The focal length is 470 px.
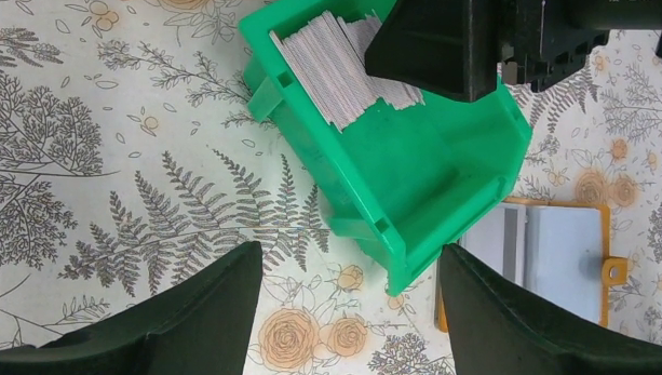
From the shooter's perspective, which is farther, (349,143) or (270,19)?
(349,143)

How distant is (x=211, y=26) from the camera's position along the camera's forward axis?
299 millimetres

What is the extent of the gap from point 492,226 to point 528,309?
0.890 feet

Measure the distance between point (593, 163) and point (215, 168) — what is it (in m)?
0.323

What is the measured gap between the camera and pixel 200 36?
0.971 feet

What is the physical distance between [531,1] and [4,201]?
274mm

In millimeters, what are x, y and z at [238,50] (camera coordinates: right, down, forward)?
(-59, -88, 303)

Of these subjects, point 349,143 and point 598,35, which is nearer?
point 598,35

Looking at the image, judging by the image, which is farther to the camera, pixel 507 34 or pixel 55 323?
pixel 55 323

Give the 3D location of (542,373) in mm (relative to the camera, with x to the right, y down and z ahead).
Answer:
(32, 28, 69)

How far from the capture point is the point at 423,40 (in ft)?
0.678

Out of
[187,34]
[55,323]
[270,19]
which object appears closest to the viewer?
[270,19]

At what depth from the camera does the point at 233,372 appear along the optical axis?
0.120 metres

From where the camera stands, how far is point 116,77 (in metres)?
0.279

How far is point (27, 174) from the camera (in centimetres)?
26.1

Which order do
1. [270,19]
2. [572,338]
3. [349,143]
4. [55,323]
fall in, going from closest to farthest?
[572,338]
[270,19]
[55,323]
[349,143]

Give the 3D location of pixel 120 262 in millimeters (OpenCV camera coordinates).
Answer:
(-121, 43, 273)

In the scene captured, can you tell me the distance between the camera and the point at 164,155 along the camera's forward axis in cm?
28.5

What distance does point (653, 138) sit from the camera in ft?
1.402

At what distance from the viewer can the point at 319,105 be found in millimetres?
238

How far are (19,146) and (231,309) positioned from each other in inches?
8.28

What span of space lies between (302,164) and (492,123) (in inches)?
5.01

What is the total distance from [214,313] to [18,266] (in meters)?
0.210
